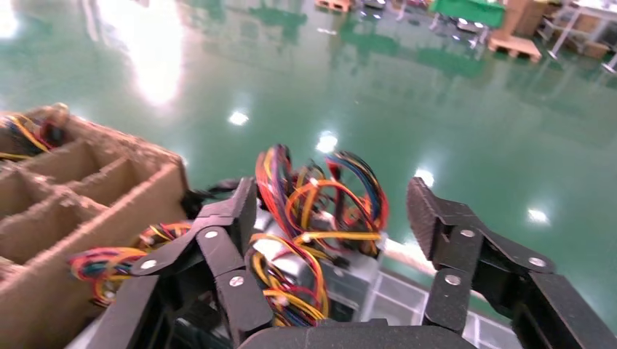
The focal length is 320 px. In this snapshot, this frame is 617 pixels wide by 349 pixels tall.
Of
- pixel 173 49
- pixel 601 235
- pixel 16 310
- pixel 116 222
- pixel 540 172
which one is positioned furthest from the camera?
pixel 173 49

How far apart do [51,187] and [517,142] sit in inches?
132.67

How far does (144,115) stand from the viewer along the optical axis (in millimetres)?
2328

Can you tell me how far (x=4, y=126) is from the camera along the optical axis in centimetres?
42.5

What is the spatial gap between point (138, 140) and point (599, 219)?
2866 mm

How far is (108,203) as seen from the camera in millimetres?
424

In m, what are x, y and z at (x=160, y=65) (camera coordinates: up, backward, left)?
(1.065, -2.973, 1.420)

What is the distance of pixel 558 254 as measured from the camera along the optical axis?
1873mm

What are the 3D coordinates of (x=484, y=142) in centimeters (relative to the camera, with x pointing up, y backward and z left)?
(31.8, -281.0, -154.8)

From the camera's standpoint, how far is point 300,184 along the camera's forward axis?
37.8cm

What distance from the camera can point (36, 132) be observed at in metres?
0.440

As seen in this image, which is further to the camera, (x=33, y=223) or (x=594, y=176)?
(x=594, y=176)

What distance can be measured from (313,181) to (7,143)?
0.426 m

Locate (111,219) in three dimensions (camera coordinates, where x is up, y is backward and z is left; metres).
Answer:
(-0.045, -0.337, 0.213)

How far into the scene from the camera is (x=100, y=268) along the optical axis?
0.907 feet

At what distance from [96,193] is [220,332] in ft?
0.842

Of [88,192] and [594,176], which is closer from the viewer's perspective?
[88,192]

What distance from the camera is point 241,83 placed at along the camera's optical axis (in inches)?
116.29

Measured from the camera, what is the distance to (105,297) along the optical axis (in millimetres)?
281

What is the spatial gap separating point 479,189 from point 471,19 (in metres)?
4.266

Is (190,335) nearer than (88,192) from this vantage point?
Yes

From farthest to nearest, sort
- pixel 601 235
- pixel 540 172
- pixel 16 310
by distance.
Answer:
pixel 540 172
pixel 601 235
pixel 16 310

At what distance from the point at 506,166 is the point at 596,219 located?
2.193 ft
